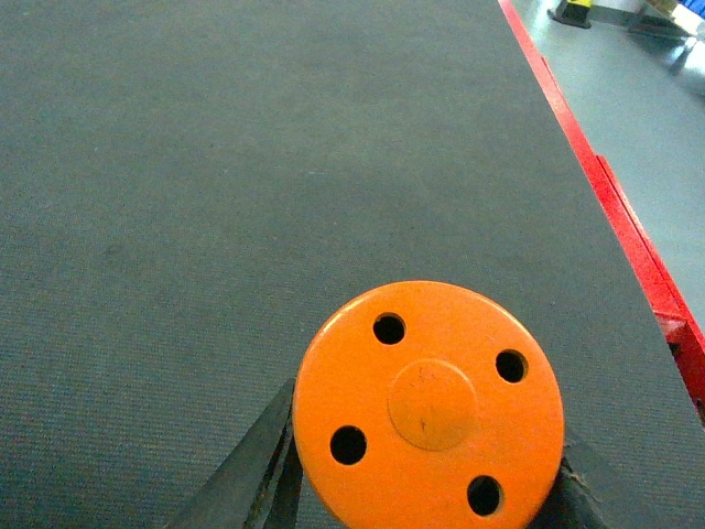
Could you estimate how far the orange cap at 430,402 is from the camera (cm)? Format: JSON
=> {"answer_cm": 7.2}
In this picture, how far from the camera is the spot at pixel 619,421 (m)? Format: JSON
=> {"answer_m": 0.262}
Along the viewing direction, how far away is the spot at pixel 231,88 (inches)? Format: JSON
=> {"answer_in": 17.5}
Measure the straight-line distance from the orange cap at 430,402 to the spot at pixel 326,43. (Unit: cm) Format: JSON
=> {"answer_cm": 58.6}
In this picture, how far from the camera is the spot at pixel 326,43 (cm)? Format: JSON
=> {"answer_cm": 56.1}
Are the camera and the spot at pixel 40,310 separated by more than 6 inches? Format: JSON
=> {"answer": true}
